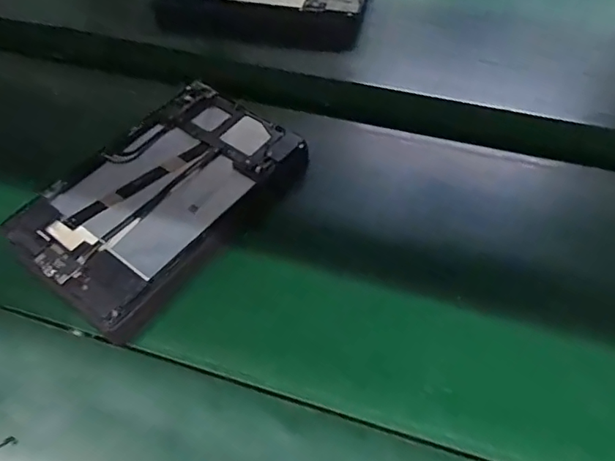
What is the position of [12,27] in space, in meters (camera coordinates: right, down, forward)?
(-0.399, -0.274, 0.715)

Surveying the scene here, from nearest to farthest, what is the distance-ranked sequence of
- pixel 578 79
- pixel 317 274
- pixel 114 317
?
pixel 114 317 < pixel 317 274 < pixel 578 79

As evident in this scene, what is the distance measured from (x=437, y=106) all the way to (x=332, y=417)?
0.536 meters

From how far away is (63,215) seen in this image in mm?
460

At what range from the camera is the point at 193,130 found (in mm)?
533

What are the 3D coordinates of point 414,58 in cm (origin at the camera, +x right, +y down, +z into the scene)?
(15.5, -25.0, 77.2)

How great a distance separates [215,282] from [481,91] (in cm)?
57.3

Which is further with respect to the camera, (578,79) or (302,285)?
(578,79)

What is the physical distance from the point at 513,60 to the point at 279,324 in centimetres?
60.7

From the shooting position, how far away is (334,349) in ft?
1.375

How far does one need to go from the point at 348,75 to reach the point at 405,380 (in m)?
0.464

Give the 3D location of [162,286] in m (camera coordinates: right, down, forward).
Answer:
(-0.117, 0.045, 0.423)

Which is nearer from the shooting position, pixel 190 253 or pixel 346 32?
pixel 190 253

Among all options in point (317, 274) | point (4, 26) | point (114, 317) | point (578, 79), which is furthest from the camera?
point (578, 79)

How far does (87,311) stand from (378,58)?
0.530 metres

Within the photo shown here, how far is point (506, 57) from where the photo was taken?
0.803 m

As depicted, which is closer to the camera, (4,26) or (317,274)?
(317,274)

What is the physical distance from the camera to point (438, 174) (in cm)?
50.9

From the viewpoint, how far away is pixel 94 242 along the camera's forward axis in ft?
1.456

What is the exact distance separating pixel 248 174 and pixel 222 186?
2.6 cm

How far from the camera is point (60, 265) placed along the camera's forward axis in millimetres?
428

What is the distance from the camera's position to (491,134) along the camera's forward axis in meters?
0.782

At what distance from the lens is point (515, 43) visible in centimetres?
79.8
